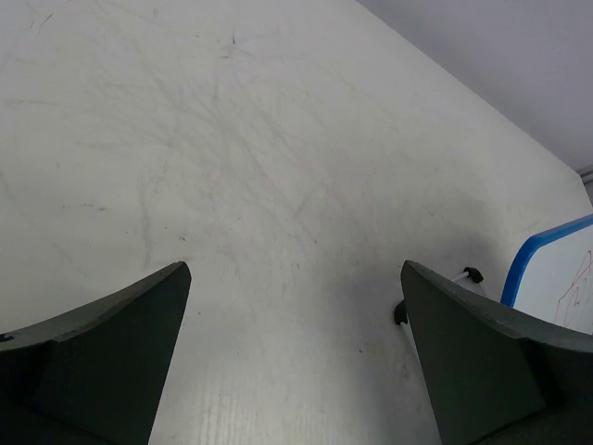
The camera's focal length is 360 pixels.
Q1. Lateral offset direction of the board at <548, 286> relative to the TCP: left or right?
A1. Right

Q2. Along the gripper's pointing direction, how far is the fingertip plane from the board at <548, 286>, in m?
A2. 0.026 m

